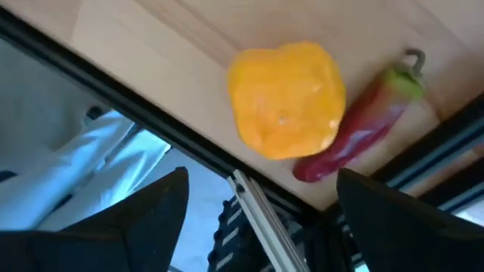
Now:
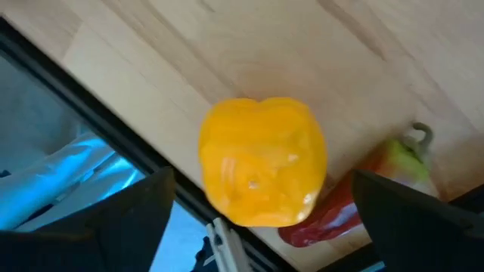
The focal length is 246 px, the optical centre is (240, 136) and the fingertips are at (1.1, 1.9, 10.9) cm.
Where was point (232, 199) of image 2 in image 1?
[263, 136]
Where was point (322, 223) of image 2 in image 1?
[332, 154]
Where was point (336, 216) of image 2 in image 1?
[344, 146]
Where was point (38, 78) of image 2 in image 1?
[46, 60]
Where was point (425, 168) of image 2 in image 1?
[419, 89]
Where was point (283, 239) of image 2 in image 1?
[296, 177]
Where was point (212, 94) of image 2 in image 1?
[220, 53]
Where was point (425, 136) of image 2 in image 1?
[417, 60]
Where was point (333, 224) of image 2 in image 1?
[341, 153]
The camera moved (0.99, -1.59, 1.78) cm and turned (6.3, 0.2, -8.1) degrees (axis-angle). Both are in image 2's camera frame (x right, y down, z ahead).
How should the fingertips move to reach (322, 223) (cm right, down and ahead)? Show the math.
In image 1: (332, 154)
Lens distortion: small
With the camera's turn undone = (332, 154) rotated by (-6.3, -0.2, 8.1) degrees = (327, 194)
Shift in y = 194 - 223 = -29 px
Pixels from centre = 194 - 136 = 58 px
Depth = (focal length * move down - pixels from centre * move ahead) / shift = (246 * (-1.59) - 58 * 1.78) / (-29) = (-391.14 - 103.24) / (-29) = -494.38 / (-29) = 17.0 cm
Right of the camera = (x - centre x) * depth / focal length = (322 - 240) * 17.0 / 246 = 5.7 cm
Down from the camera = (y - centre y) * depth / focal length = (223 - 136) * 17.0 / 246 = 6.0 cm
Offset = (right, down, depth) - fingertips = (5.7, 6.0, 17.0) - (1.1, 1.9, 10.9) = (4.6, 4.1, 6.1) cm
Would closing now pinch that exact spot? no
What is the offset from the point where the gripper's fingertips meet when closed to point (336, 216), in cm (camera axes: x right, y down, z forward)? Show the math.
In image 1: (344, 146)
Lens distortion: small
With the camera's turn undone = (344, 146) rotated by (-6.3, -0.2, 8.1) degrees = (340, 188)
Shift in y = 188 - 216 = -28 px
Pixels from centre = 188 - 136 = 52 px
Depth = (focal length * move down - pixels from centre * move ahead) / shift = (246 * (-1.59) - 52 * 1.78) / (-28) = (-391.14 - 92.56) / (-28) = -483.7 / (-28) = 17.3 cm
Right of the camera = (x - centre x) * depth / focal length = (336 - 240) * 17.3 / 246 = 6.8 cm
Down from the camera = (y - centre y) * depth / focal length = (216 - 136) * 17.3 / 246 = 5.6 cm
Offset = (right, down, depth) - fingertips = (6.8, 5.6, 17.3) - (1.1, 1.9, 10.9) = (5.7, 3.7, 6.4) cm
Would closing now pinch that exact spot? no
